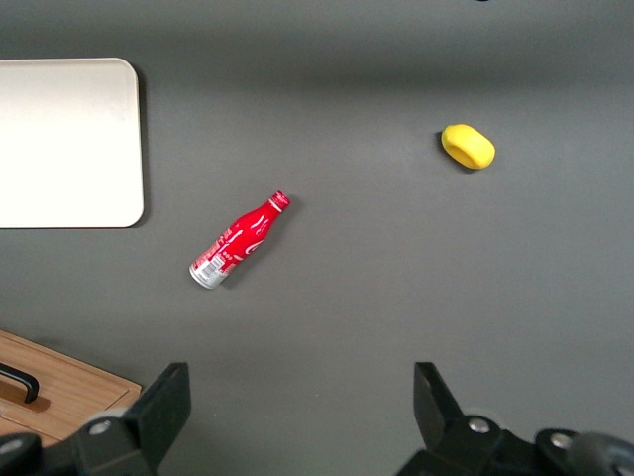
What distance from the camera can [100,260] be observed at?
63.0 centimetres

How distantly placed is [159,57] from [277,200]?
0.306 meters

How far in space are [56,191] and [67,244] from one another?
89 millimetres

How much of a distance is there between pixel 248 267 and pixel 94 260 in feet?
0.844

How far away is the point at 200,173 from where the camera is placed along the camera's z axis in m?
0.620

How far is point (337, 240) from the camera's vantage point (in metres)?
0.621

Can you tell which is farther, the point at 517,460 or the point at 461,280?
the point at 461,280

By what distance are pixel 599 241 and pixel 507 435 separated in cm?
65.2

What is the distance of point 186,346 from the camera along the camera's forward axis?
0.635 metres

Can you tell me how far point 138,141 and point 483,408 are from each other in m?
0.720

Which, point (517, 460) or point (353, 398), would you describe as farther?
point (353, 398)

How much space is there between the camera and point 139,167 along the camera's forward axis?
62.0 centimetres

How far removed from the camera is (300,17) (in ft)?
1.969

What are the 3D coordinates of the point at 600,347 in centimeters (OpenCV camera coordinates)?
(45.9, 17.9, 62.1)

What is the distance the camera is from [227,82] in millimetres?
610

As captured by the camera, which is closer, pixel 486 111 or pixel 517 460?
pixel 517 460

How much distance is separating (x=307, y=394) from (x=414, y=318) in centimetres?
21.8

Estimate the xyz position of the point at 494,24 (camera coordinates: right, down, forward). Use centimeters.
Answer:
(27.2, -33.7, 59.4)

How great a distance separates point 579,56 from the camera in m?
0.594

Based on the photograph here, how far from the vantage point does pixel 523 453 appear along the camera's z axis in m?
0.093

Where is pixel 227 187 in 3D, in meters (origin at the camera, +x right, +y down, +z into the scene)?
(-0.153, -0.082, 0.621)
